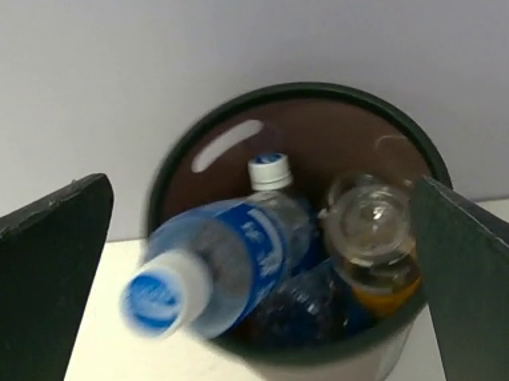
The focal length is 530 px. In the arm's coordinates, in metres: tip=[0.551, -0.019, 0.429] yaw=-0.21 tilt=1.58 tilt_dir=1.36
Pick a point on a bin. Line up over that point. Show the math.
Bin: pixel (280, 365)
Spot straight below the gripper: (316, 360)
Error right in the image ≈ -0.019 m
Error up in the image ≈ -0.002 m
Image right, in the arm's axes = (cos(yaw), sin(yaw)) = (cos(-0.21), sin(-0.21)) = (0.978, -0.208)
Image up, in the arm's axes = (-sin(yaw), cos(yaw)) = (0.208, 0.978)
Move = error right * image right + error up * image up = -0.019 * (0.978, -0.208) + (-0.002) * (0.208, 0.978) = (-0.019, 0.002) m
Goal = tip + move = (0.551, -0.019) + (-0.019, 0.002) = (0.532, -0.017) m
Distance to move = sqrt((-0.019)^2 + 0.002^2) = 0.019 m
Lined up before the move (within 0.02 m)? 0.019 < 0.02, so yes
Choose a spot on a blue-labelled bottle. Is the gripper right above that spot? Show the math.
Blue-labelled bottle: pixel (220, 265)
Spot straight below the gripper: (316, 360)
Error right in the image ≈ -0.034 m
Error up in the image ≈ 0.019 m
Image right, in the arm's axes = (cos(yaw), sin(yaw)) = (cos(-0.21), sin(-0.21)) = (0.978, -0.208)
Image up, in the arm's axes = (-sin(yaw), cos(yaw)) = (0.208, 0.978)
Move = error right * image right + error up * image up = -0.034 * (0.978, -0.208) + 0.019 * (0.208, 0.978) = (-0.029, 0.026) m
Goal = tip + move = (0.551, -0.019) + (-0.029, 0.026) = (0.522, 0.007) m
Distance to move = sqrt((-0.029)^2 + 0.026^2) = 0.039 m
Lined up (within 0.02 m)? 0.039 >= 0.02, so no
